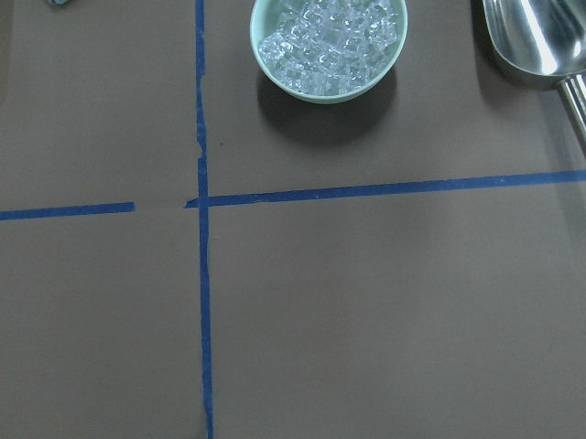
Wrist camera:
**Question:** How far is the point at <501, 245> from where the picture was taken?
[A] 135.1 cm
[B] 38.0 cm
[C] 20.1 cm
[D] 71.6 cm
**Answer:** B

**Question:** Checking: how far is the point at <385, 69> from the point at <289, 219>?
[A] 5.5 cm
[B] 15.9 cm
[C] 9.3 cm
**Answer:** B

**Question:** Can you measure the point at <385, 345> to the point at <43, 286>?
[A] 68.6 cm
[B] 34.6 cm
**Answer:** B

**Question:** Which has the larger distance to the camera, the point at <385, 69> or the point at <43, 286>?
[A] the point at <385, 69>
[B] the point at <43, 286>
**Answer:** B

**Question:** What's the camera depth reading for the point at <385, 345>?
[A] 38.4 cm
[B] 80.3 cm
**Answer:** A

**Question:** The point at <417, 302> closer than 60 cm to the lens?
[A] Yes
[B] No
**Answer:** A

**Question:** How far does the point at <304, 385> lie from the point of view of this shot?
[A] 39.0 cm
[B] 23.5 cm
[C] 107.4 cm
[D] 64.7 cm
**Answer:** A

